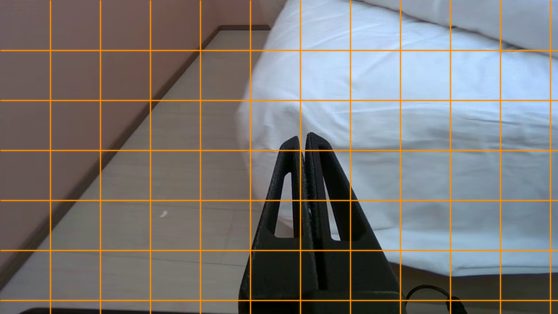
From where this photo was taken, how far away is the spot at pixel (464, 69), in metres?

roughly 0.415 metres

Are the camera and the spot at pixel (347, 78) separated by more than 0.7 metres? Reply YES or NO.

NO

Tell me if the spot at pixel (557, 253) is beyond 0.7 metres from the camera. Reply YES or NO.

NO

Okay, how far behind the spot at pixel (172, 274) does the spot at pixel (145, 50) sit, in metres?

roughly 0.634 metres

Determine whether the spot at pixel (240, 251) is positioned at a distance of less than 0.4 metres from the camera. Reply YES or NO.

NO

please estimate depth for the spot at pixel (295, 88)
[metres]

roughly 0.426 metres

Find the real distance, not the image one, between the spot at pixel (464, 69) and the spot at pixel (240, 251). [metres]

roughly 0.688 metres

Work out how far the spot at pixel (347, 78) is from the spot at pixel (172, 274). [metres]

roughly 0.687 metres

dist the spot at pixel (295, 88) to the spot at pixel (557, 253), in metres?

roughly 0.463 metres

